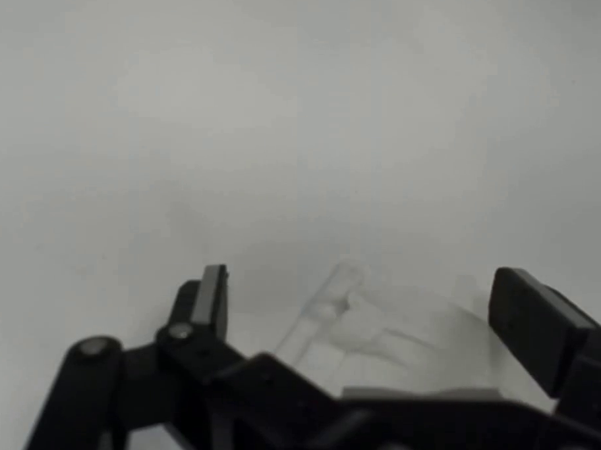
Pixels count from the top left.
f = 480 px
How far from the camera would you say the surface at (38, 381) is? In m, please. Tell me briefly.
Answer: The surface at (38, 381) appears at a camera distance of 0.154 m.
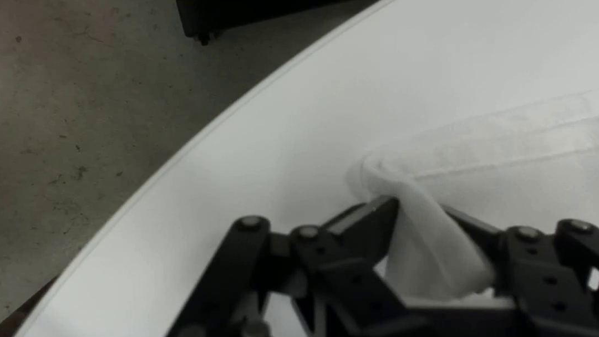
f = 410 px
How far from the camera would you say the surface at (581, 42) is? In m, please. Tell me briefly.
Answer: The surface at (581, 42) appears at a camera distance of 0.158 m.
